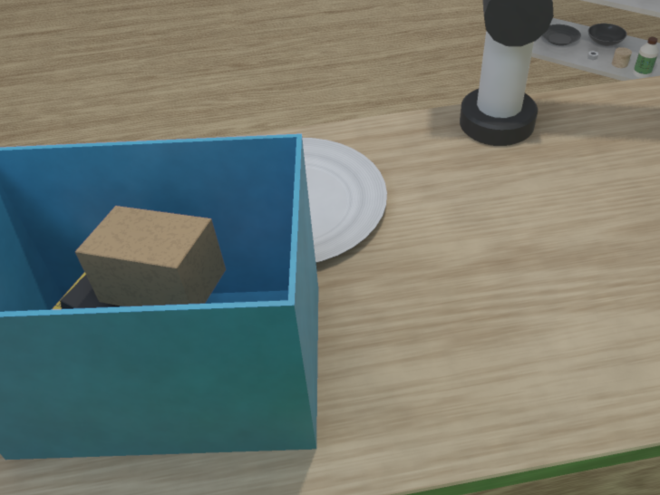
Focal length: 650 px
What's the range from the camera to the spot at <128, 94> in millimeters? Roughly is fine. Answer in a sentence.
The distance from the camera to the spot at <128, 94> is 2416 millimetres.

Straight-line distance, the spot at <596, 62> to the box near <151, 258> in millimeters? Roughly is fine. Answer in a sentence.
The distance from the spot at <596, 62> to the box near <151, 258> is 2246 millimetres.

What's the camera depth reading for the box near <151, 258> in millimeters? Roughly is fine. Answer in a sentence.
The camera is separated from the box near <151, 258> by 541 millimetres.

